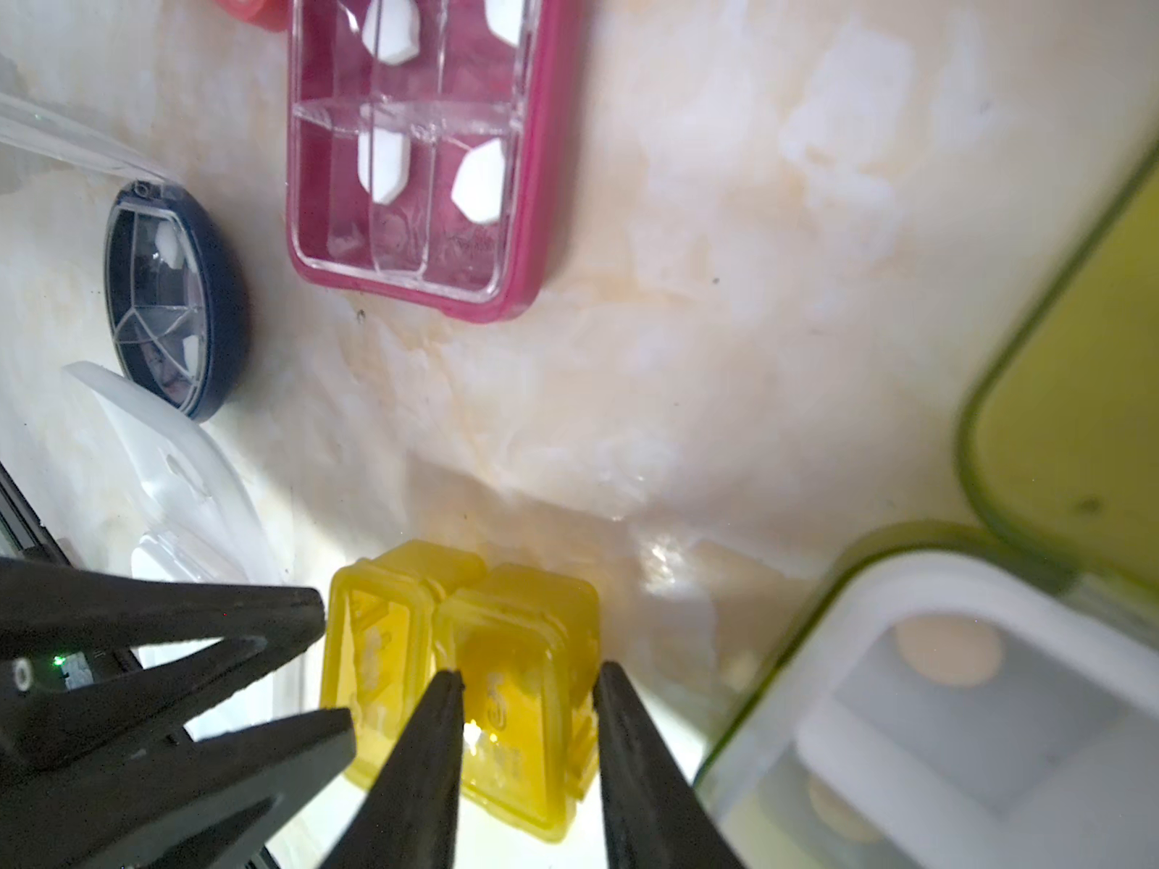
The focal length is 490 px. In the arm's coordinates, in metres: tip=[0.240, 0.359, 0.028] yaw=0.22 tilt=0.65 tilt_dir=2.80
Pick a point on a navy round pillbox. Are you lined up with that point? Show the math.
Navy round pillbox: at (173, 301)
Spot straight below the gripper: (535, 702)
Gap right in the image ≈ -0.137 m
Gap up in the image ≈ 0.077 m
Image right, in the arm's axes = (cos(yaw), sin(yaw)) = (cos(0.22), sin(0.22)) = (0.976, 0.218)
Image up, in the arm's axes = (-sin(yaw), cos(yaw)) = (-0.218, 0.976)
Move = gap right × image right + gap up × image up = -0.137 × (0.976, 0.218) + 0.077 × (-0.218, 0.976) = (-0.150, 0.045) m
Goal = tip + move = (0.240, 0.359) + (-0.150, 0.045) = (0.090, 0.404) m
Length of the move = √((-0.150)² + 0.045²) = 0.157 m
Lined up (within 0.02 m)? 0.157 ≥ 0.02, so no
